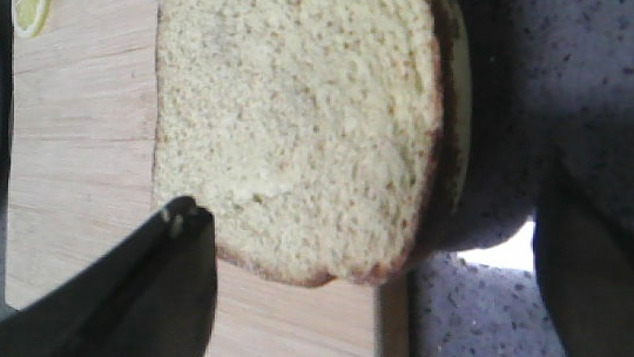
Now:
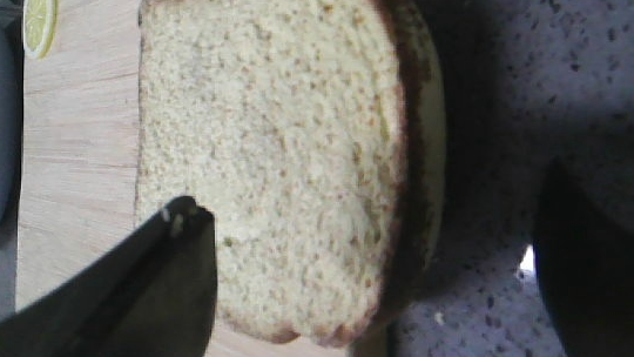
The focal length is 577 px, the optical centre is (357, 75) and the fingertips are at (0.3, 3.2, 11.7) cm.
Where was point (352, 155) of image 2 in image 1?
[387, 108]
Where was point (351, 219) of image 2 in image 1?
[387, 165]
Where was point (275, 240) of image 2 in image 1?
[308, 191]
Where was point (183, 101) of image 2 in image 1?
[206, 68]
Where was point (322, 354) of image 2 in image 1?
[348, 300]
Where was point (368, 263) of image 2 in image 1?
[404, 205]
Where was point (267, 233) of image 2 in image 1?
[299, 185]
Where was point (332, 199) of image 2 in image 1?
[367, 149]
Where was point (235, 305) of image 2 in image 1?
[266, 256]
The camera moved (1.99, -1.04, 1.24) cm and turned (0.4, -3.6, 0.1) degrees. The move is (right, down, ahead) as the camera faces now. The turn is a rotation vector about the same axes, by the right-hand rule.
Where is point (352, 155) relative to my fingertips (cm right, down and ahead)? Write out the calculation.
In image 1: (387, 108)
Lens distortion: small
Corrected for the turn = (387, 108) rotated by (-0.4, 3.6, -0.1) degrees = (424, 112)
Shift in x = 424 - 352 = 72 px
Pixels from centre = 424 - 357 = 67 px
Depth = (focal length * move right - pixels from centre * move ahead) / shift = (577 * 1.99 - 67 * 1.24) / 72 = (1148.23 - 83.08) / 72 = 1065.15 / 72 = 14.8 cm
Right of the camera = (x - centre x) * depth / focal length = (352 - 357) * 14.8 / 577 = -0.1 cm
Down from the camera = (y - centre y) * depth / focal length = (155 - 75) * 14.8 / 577 = 2.1 cm
From the fingertips = (right, down, depth) - fingertips = (-0.1, 2.1, 14.8) - (0.3, 3.2, 11.7) = (-0.4, -1.1, 3.1) cm
If I closed now, would that point be between the fingertips? no
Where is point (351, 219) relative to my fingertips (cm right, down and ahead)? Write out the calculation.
In image 1: (387, 165)
Lens distortion: small
Corrected for the turn = (387, 165) rotated by (-0.4, 3.6, -0.1) degrees = (424, 170)
Shift in x = 424 - 351 = 73 px
Pixels from centre = 424 - 357 = 67 px
Depth = (focal length * move right - pixels from centre * move ahead) / shift = (577 * 1.99 - 67 * 1.24) / 73 = (1148.23 - 83.08) / 73 = 1065.15 / 73 = 14.6 cm
Right of the camera = (x - centre x) * depth / focal length = (351 - 357) * 14.6 / 577 = -0.2 cm
Down from the camera = (y - centre y) * depth / focal length = (219 - 75) * 14.6 / 577 = 3.6 cm
From the fingertips = (right, down, depth) - fingertips = (-0.2, 3.6, 14.6) - (0.3, 3.2, 11.7) = (-0.5, 0.4, 2.9) cm
If I closed now, would that point be between the fingertips? no
